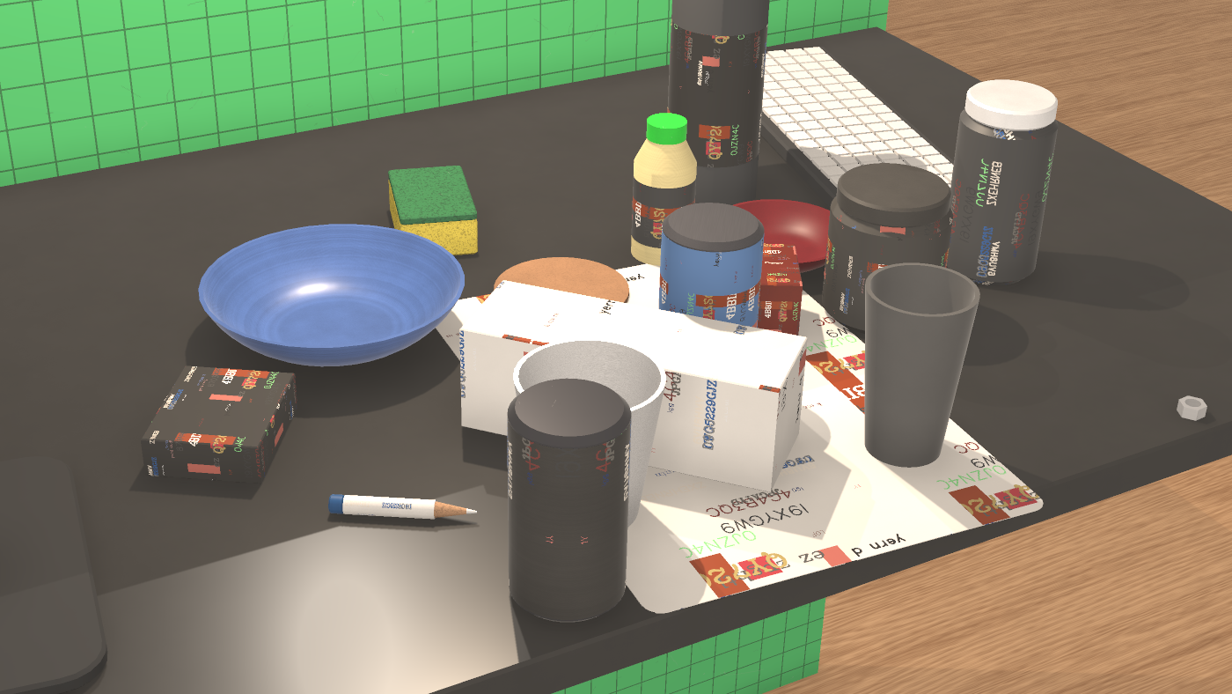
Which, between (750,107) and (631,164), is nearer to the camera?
(750,107)

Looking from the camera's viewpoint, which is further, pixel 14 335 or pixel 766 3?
pixel 766 3

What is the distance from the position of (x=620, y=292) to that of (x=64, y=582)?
476 millimetres

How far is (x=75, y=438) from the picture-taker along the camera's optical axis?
1.116 m

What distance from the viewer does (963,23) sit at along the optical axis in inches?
173.77

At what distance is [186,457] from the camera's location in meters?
1.071

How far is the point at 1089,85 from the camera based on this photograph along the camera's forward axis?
13.331 ft

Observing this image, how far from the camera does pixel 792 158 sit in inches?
58.91

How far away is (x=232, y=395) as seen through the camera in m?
1.113

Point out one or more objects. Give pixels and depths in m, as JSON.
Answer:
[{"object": "bottle", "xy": [660, 182], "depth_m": 1.305}, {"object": "box", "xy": [702, 360], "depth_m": 1.073}]

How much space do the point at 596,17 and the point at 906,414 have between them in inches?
27.07

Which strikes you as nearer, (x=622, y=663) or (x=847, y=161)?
(x=622, y=663)

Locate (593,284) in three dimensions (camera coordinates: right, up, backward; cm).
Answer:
(-1.7, 4.6, -130.2)

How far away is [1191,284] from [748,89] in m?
0.371

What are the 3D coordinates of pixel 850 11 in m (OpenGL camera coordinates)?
(0.239, 0.342, -1.790)

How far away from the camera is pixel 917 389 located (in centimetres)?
107.3

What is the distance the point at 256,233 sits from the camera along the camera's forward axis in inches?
53.98

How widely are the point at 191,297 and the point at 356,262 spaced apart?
0.122 metres
